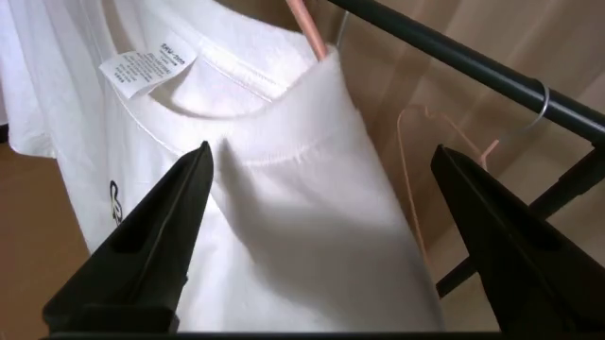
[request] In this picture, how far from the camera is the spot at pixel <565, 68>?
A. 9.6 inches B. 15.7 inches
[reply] B
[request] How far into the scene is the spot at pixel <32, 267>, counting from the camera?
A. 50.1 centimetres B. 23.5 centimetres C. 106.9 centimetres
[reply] C
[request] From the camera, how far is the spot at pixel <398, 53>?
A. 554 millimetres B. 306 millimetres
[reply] A
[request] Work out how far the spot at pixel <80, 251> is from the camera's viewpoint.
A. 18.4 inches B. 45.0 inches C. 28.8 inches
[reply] B
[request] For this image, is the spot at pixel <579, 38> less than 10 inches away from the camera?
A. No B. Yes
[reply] A
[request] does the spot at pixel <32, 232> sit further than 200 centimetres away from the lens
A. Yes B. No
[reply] B
